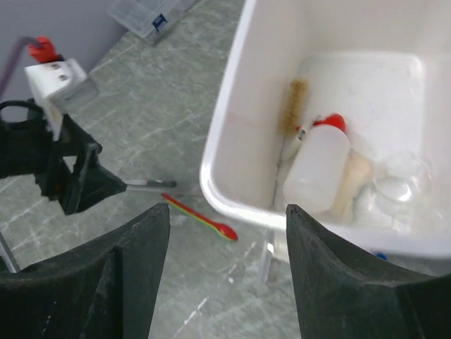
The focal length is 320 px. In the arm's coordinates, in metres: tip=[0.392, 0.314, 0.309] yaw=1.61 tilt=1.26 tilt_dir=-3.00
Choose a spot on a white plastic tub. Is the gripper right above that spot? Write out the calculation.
White plastic tub: at (397, 57)
Spot straight below the gripper: (305, 265)
Offset right in the picture ≈ 0.156 m
Offset up in the picture ≈ 0.287 m
Picture right, in the arm's axes = (cos(yaw), sin(yaw)) = (cos(1.61), sin(1.61)) = (-0.039, 0.999)
Picture up, in the arm's axes = (-sin(yaw), cos(yaw)) = (-0.999, -0.039)
Move = offset right × picture right + offset up × picture up = 0.156 × (-0.039, 0.999) + 0.287 × (-0.999, -0.039) = (-0.293, 0.145) m
Target = tip + move = (0.392, 0.314) + (-0.293, 0.145) = (0.099, 0.459) m
Distance to move = √((-0.293)² + 0.145²) = 0.327 m
Lined up (within 0.02 m)? 0.327 ≥ 0.02, so no
